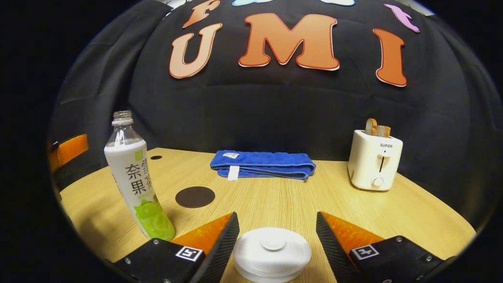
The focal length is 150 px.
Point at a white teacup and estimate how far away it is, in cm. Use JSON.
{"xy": [272, 260], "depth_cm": 10.9}
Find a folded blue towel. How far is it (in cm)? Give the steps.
Position in the image: (261, 163)
Edge pixels: (209, 164), (315, 168)
Size in the image = √((315 − 209)² + (168 − 164)²) = 106 px
Actual size ≈ 37.2 cm
Distance = focal length × actual size ÷ size in the image = 150 × 37.2 ÷ 106 = 52.6 cm
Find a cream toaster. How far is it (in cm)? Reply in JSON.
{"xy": [374, 160], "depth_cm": 35.2}
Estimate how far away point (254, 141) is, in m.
0.658
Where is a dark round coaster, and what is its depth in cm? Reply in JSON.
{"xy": [195, 196], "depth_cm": 32.1}
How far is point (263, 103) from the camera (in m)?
0.590
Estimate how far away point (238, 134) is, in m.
0.647
